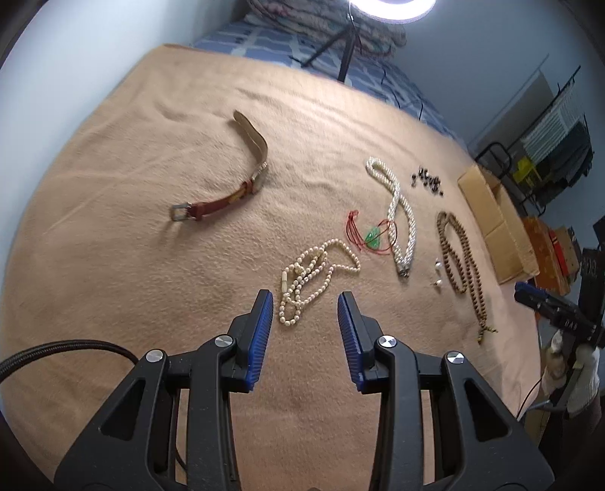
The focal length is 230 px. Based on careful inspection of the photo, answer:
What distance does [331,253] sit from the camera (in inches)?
8.50

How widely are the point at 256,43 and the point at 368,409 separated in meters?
0.848

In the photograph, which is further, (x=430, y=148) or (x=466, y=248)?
(x=430, y=148)

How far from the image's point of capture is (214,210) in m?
0.189

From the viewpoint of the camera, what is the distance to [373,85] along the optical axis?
61.7 cm

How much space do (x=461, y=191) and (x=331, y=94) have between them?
13.42 inches

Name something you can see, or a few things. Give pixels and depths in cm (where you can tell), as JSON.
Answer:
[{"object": "small cream pearl strand", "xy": [310, 278]}, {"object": "red-strap watch", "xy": [219, 204], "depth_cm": 18.5}, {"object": "thick white pearl rope", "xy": [401, 219]}]

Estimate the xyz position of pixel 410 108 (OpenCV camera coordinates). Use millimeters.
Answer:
(347, -422, 620)

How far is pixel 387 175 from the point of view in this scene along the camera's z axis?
316mm

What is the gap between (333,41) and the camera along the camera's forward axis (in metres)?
0.404

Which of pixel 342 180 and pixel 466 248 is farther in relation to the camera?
pixel 466 248

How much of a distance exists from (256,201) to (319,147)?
131 millimetres

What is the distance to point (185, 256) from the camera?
6.47 inches

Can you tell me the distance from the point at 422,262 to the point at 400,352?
219 millimetres

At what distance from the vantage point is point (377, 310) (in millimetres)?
203

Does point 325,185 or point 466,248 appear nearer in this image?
point 325,185

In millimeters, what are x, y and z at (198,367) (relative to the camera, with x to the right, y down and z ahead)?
(-34, 41, 61)

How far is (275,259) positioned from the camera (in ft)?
0.631
